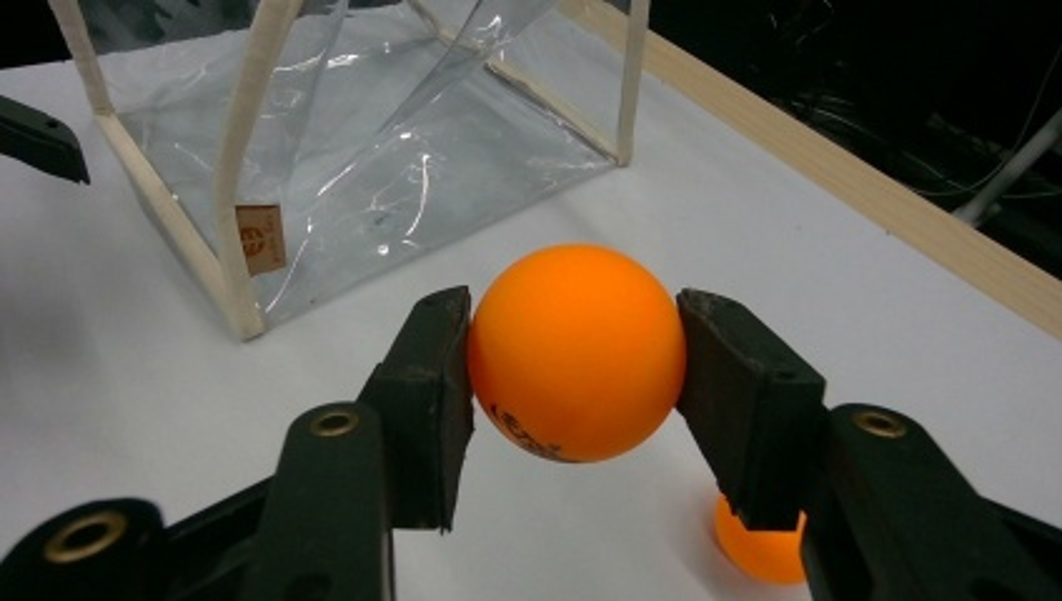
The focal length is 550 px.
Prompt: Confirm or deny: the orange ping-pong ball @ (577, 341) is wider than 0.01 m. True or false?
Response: true

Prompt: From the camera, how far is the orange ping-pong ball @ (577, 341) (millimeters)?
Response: 73 mm

